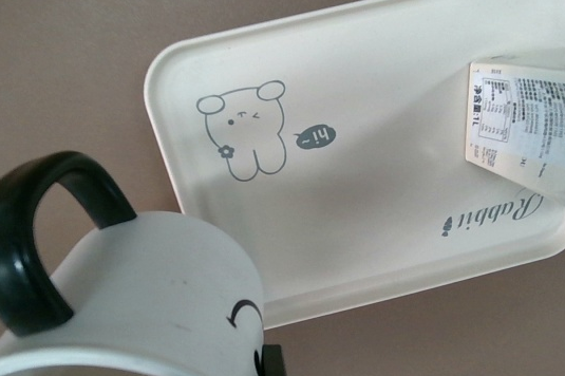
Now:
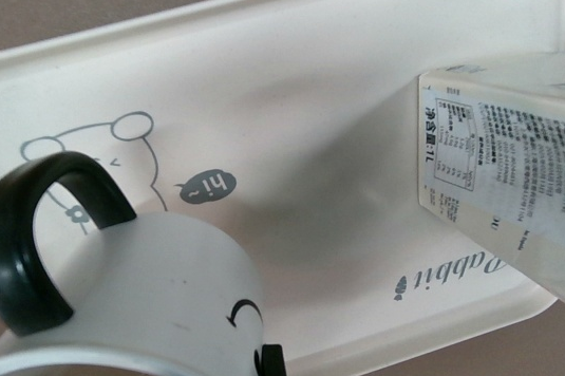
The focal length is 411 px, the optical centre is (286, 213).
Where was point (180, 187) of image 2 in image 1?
[296, 136]
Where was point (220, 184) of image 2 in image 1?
[324, 135]
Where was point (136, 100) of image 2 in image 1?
[276, 73]
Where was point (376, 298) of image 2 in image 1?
[428, 233]
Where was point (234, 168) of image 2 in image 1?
[336, 124]
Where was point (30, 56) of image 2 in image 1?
[213, 40]
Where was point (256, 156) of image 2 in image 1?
[351, 117]
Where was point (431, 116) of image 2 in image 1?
[478, 91]
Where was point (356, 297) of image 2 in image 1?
[413, 231]
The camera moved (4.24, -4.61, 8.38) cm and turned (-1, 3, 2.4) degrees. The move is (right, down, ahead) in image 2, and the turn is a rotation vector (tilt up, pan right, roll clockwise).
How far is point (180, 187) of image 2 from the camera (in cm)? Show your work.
In image 1: (296, 136)
Lens distortion: small
Corrected for the turn = (296, 136) rotated by (1, -3, -2.4) degrees = (271, 129)
Disparity in x = 271 - 180 = 91 px
Pixels from centre = 271 - 286 = -15 px
Depth = (focal length * move right - pixels from centre * move ahead) / disparity = (411 * 4.24 - (-15) * 8.38) / 91 = (1742.64 - (-125.7)) / 91 = 1868.34 / 91 = 20.5 cm
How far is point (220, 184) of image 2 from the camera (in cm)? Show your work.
In image 1: (324, 135)
Lens distortion: small
Corrected for the turn = (324, 135) rotated by (1, -3, -2.4) degrees = (299, 127)
Disparity in x = 299 - 220 = 79 px
Pixels from centre = 299 - 286 = 13 px
Depth = (focal length * move right - pixels from centre * move ahead) / disparity = (411 * 4.24 - 13 * 8.38) / 79 = (1742.64 - 108.94) / 79 = 1633.7 / 79 = 20.7 cm
